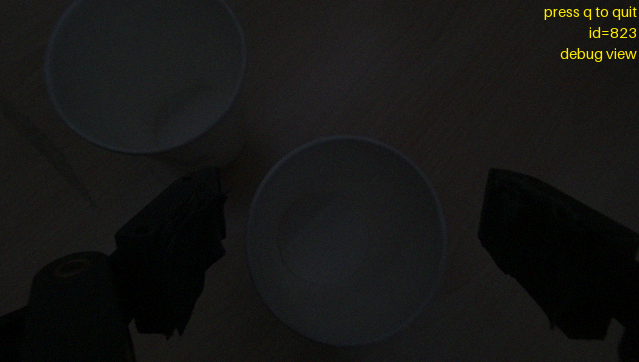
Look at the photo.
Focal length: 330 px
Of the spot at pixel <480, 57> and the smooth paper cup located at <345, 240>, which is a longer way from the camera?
spot at pixel <480, 57>
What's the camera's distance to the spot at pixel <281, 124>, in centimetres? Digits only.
20.3
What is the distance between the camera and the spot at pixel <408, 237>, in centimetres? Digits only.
14.4
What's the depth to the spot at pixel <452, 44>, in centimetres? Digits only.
22.5
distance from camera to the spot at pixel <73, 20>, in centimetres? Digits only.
12.2
